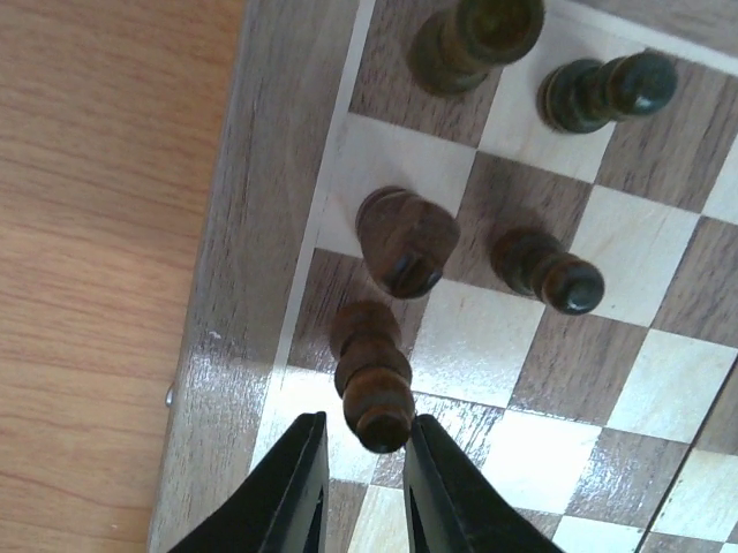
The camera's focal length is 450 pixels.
deeper of pixel 114,237 and pixel 407,236 ... pixel 114,237
extra depth of pixel 620,413 over pixel 611,62 ... 4.4 cm
distance from camera to pixel 421,339 ... 11.3 cm
pixel 460,244 depth (from camera) ... 10.7 cm
3D distance between pixel 620,413 and pixel 646,287 ... 3.6 cm
